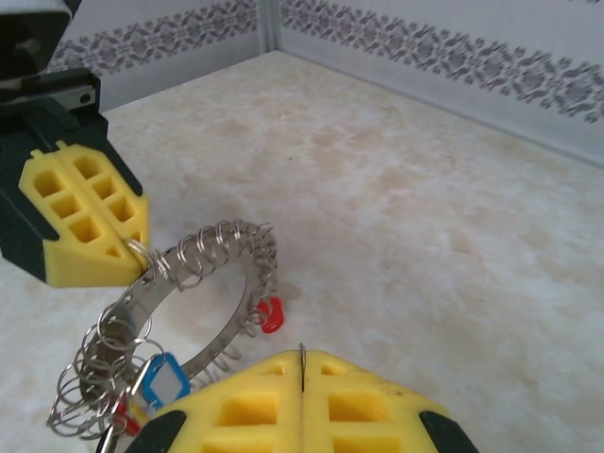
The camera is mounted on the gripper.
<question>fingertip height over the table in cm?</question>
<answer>Roughly 20.4 cm.</answer>
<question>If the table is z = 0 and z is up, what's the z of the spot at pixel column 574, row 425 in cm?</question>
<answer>Roughly 0.0 cm.</answer>
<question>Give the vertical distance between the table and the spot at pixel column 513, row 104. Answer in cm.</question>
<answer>Roughly 2.7 cm.</answer>
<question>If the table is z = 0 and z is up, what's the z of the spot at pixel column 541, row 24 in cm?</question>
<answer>Roughly 13.5 cm.</answer>
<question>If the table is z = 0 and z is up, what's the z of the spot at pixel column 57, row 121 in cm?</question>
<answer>Roughly 21.8 cm.</answer>
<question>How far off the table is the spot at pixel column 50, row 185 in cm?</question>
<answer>Roughly 20.2 cm.</answer>
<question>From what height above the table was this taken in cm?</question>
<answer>Roughly 29.4 cm.</answer>
